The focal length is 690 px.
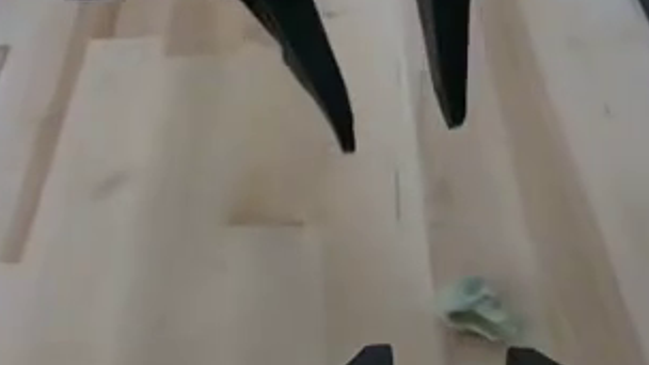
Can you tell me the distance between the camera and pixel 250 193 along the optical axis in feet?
1.07

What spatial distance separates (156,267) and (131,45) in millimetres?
159

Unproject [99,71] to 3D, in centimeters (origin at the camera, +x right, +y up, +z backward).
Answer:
(-12.0, 5.9, -39.4)

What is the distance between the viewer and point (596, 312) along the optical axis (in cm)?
26.6

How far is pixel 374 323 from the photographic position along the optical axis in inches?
10.74

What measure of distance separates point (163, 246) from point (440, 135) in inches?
5.54

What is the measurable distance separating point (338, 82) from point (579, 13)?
255 mm

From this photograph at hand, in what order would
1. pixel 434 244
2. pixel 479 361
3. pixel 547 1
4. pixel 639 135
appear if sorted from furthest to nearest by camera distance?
pixel 547 1 > pixel 639 135 > pixel 434 244 > pixel 479 361

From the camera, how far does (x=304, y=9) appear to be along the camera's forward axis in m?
0.20

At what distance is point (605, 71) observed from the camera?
0.36 m

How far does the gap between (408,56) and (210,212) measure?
0.14 metres

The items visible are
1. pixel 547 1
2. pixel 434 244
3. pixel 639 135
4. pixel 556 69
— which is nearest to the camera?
pixel 434 244

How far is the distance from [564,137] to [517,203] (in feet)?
0.16

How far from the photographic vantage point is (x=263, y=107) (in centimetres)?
36.4

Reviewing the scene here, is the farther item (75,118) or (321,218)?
(75,118)

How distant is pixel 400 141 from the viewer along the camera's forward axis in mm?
339

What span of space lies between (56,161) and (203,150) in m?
0.07

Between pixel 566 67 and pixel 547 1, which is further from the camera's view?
pixel 547 1

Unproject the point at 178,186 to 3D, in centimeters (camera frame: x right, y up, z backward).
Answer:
(-6.7, -0.3, -33.1)

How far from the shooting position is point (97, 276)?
0.30 metres

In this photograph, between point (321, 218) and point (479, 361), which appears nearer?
point (479, 361)

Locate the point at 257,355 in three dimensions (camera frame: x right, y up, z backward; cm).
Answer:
(-2.6, -6.7, -26.8)

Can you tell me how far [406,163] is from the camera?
1.082 feet
